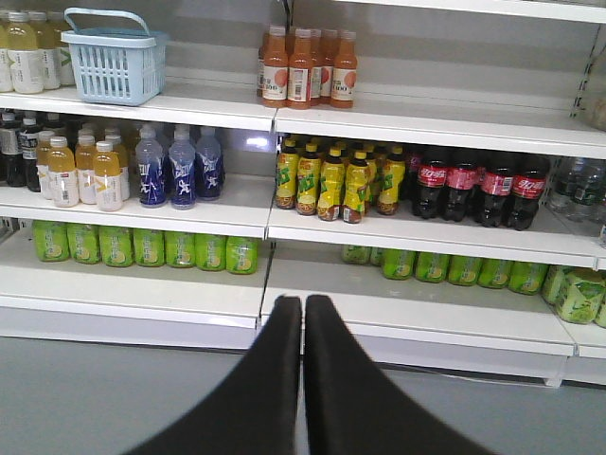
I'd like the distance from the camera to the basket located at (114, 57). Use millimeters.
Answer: ~1019mm
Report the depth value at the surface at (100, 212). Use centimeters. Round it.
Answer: ~121cm
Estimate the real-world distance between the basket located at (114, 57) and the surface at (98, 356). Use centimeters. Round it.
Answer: ~82cm
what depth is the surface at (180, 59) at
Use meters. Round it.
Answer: ~1.37m
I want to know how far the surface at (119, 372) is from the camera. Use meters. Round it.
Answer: ~1.29m
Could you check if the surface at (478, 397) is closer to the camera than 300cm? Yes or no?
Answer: yes
